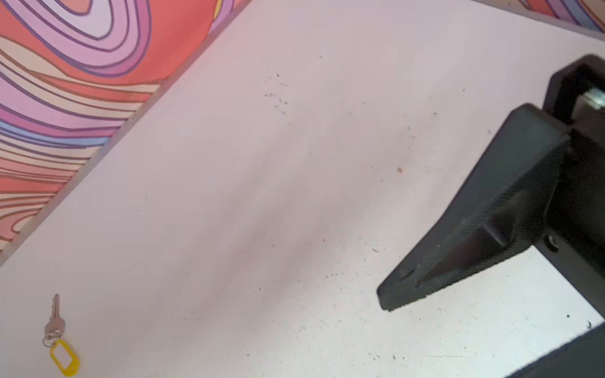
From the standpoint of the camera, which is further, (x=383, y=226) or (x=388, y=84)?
(x=388, y=84)

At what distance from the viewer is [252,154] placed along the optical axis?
537 mm

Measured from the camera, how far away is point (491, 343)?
1.247ft

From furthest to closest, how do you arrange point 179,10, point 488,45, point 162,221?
point 179,10 > point 488,45 > point 162,221

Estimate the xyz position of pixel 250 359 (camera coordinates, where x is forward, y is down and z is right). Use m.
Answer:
(0.398, 0.176, -0.057)

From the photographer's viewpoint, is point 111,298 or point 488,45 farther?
point 488,45

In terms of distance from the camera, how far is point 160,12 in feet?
1.997

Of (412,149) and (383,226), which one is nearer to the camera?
(383,226)

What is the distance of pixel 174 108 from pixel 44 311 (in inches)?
12.75

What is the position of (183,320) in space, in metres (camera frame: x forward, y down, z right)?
(0.428, 0.146, -0.141)

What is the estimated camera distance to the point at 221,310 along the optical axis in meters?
0.429

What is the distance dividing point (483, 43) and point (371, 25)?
6.66 inches

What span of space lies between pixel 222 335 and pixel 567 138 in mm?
381

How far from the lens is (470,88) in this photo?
55.0 cm

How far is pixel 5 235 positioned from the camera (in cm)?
52.5

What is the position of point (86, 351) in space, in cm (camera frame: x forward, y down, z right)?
(42.3, 18.0, -25.6)

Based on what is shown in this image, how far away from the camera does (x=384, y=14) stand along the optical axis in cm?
64.5

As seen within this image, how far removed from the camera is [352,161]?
511 mm

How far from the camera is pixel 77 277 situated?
47.3 cm

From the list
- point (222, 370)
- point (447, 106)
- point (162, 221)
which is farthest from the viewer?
point (447, 106)

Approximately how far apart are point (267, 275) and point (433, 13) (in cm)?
46.9

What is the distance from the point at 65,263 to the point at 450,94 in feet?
1.858

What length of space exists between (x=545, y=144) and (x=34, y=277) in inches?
22.59
